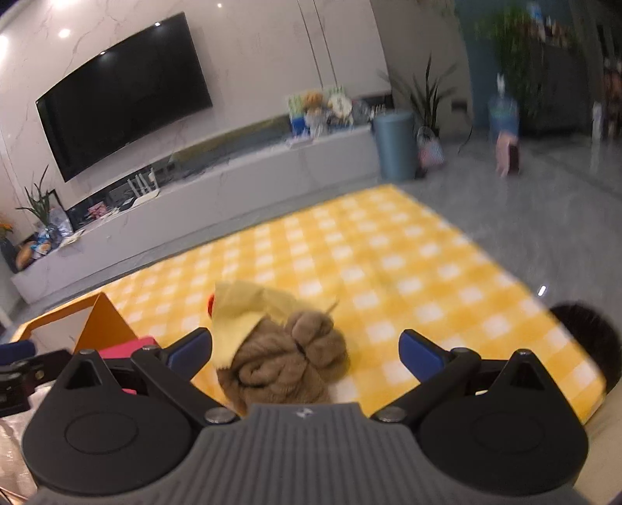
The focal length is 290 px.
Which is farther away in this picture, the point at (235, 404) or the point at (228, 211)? the point at (228, 211)
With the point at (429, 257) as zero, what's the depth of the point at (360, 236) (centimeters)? around 7.9cm
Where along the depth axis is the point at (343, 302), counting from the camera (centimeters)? around 33.5cm
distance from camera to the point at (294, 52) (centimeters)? around 137.5cm
